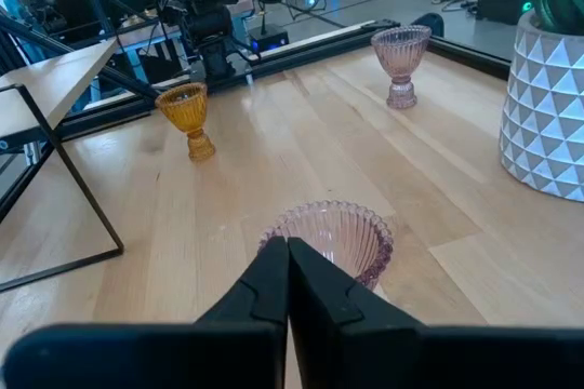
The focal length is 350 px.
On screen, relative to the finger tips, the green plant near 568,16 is higher.
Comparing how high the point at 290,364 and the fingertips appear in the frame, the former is lower.
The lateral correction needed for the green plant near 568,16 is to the right.
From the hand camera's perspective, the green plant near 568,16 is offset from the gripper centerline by 84 mm up.
